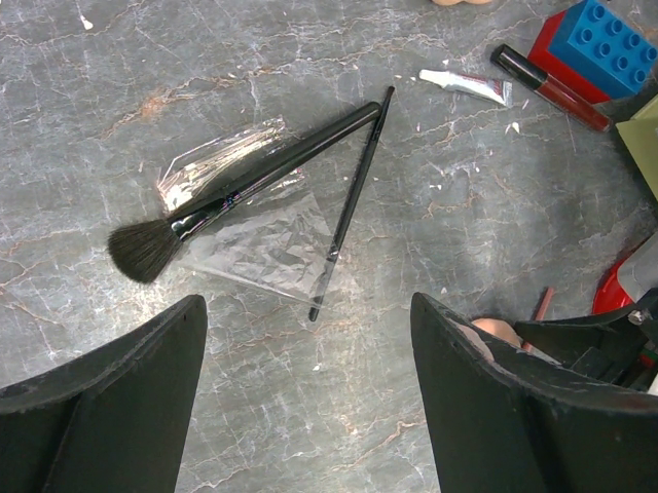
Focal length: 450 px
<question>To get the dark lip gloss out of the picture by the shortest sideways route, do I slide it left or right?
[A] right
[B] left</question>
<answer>A</answer>
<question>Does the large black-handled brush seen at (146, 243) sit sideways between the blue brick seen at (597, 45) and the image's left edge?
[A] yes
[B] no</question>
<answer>A</answer>
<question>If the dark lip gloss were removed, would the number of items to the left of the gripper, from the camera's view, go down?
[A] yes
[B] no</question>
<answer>B</answer>
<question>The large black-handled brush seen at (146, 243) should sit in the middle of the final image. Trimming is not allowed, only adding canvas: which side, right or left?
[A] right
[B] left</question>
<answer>B</answer>
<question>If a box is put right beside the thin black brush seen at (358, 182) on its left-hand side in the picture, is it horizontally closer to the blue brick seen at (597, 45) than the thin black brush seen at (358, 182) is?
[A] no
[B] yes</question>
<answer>A</answer>
